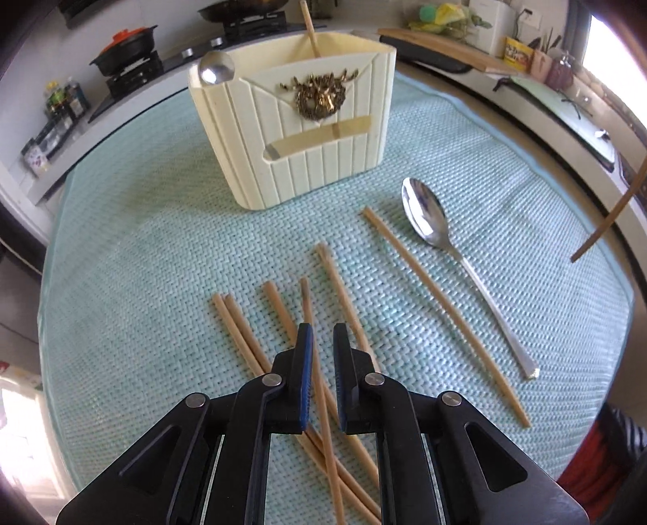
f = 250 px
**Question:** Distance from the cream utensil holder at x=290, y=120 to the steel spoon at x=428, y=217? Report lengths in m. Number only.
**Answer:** 0.131

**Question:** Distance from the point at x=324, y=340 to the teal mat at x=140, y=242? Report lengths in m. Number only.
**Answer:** 0.214

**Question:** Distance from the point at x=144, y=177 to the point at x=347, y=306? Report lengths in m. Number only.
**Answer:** 0.320

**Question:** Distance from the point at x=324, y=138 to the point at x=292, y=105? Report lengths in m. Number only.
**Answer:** 0.043

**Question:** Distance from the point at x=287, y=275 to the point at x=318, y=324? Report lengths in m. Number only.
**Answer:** 0.044

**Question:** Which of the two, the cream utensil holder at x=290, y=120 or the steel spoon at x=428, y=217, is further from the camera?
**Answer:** steel spoon

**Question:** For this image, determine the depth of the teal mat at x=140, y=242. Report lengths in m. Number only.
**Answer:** 0.214

